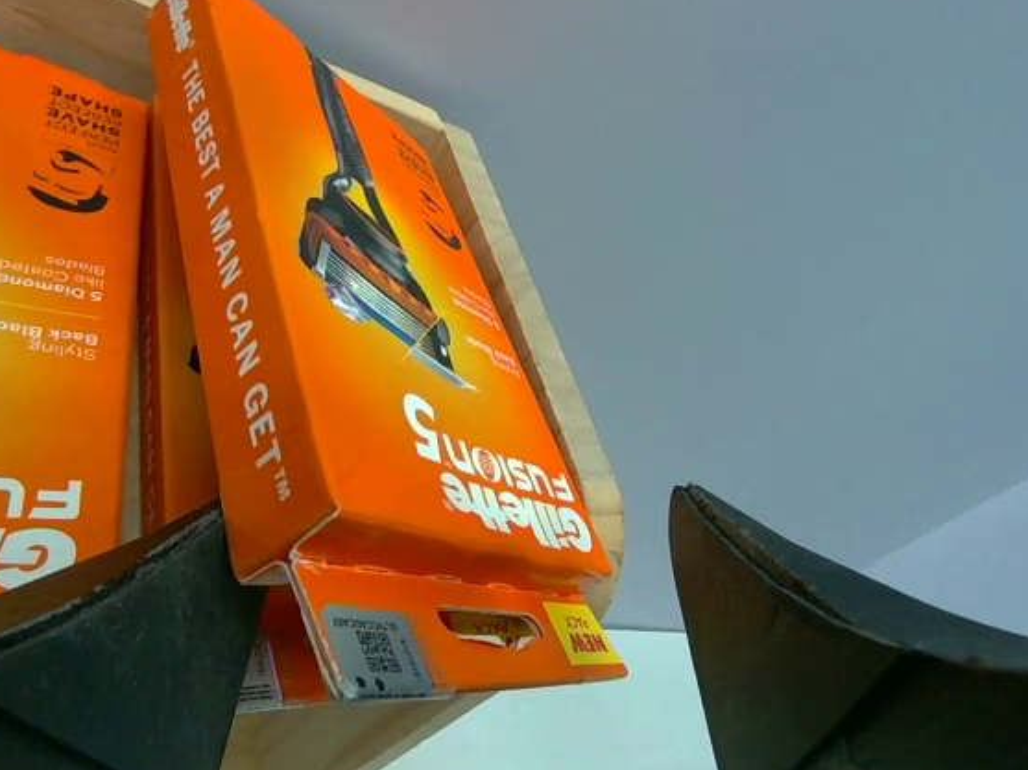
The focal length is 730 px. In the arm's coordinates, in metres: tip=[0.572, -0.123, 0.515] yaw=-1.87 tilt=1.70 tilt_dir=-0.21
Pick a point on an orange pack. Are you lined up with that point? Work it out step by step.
Orange pack: at (28, 146)
Going straight down, the gripper lands at: (477, 496)
Offset right in the image ~ -0.124 m
Offset up in the image ~ 0.087 m
Image right, in the arm's axes = (cos(yaw), sin(yaw)) = (cos(-1.87), sin(-1.87)) = (-0.295, -0.956)
Image up, in the arm's axes = (-sin(yaw), cos(yaw)) = (0.956, -0.295)
Move = offset right * image right + offset up * image up = -0.124 * (-0.295, -0.956) + 0.087 * (0.956, -0.295) = (0.120, 0.093) m
New position = tip + move = (0.572, -0.123) + (0.120, 0.093) = (0.692, -0.030) m
Length of the move = sqrt(0.120**2 + 0.093**2) = 0.152 m
Lined up (within 0.02 m)? 0.152 >= 0.02, so no
